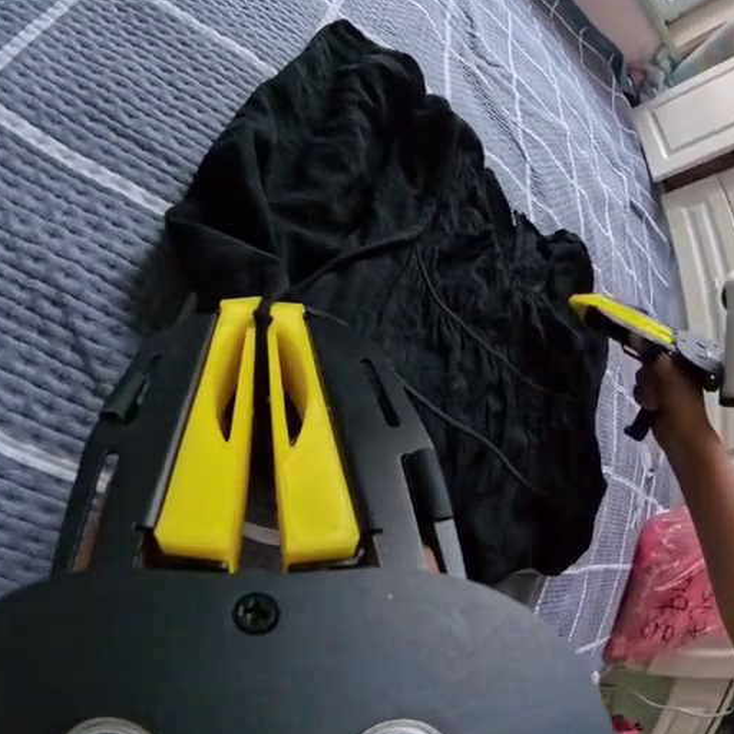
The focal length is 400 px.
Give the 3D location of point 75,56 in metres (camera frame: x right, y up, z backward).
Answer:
(-0.166, 0.186, -0.150)

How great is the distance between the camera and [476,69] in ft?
1.660

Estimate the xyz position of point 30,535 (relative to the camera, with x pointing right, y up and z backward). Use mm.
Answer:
(-148, -88, -137)

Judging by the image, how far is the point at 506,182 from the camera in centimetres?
48.3

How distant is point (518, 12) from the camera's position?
2.527 feet

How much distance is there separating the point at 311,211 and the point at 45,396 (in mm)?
191

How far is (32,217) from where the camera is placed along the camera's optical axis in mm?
143

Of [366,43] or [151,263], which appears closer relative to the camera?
[151,263]

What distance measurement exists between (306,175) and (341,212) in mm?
35

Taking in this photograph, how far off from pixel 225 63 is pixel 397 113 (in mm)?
145

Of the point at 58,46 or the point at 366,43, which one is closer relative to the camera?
the point at 58,46

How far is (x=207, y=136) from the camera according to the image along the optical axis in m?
0.212

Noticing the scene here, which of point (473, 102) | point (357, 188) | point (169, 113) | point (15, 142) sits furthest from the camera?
point (473, 102)

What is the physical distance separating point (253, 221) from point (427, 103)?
0.678ft

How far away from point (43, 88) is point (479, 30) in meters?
0.718

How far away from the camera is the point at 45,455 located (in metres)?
0.146

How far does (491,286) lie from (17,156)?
14.42 inches

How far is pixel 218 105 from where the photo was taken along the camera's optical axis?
217 mm

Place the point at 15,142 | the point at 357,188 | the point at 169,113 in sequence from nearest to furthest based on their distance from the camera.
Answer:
the point at 15,142, the point at 169,113, the point at 357,188

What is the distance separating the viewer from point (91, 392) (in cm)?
16.3

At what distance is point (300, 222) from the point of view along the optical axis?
0.243m

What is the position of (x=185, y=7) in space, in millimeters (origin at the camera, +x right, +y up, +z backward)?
(-118, 264, -198)
